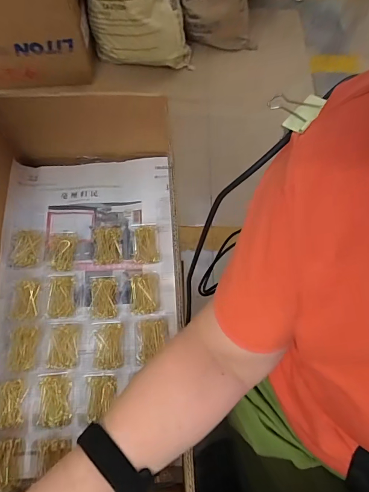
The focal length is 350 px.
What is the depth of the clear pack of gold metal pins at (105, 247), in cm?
64.2
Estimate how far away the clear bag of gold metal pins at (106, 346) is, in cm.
58.5
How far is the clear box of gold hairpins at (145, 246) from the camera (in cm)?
64.7
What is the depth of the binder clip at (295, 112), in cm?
23.3
